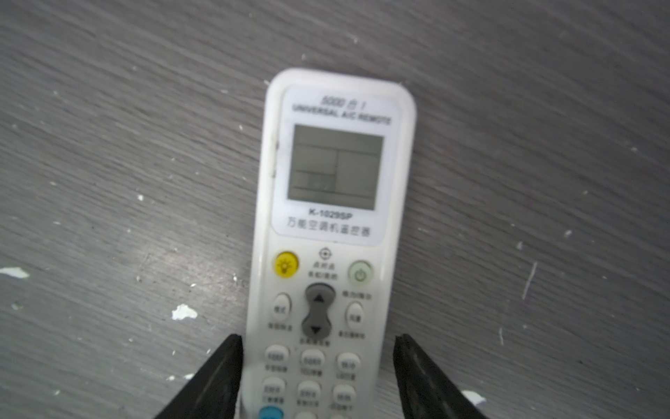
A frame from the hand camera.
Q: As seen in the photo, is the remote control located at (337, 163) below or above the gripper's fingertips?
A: Above.
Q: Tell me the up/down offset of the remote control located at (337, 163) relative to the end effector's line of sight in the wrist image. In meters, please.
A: Up 0.066 meters.
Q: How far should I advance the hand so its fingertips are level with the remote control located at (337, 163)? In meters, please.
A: Roughly 0.014 meters.
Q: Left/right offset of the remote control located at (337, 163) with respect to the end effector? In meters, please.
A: Right 0.007 meters.
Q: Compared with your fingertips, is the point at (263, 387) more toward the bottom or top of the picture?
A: Bottom.
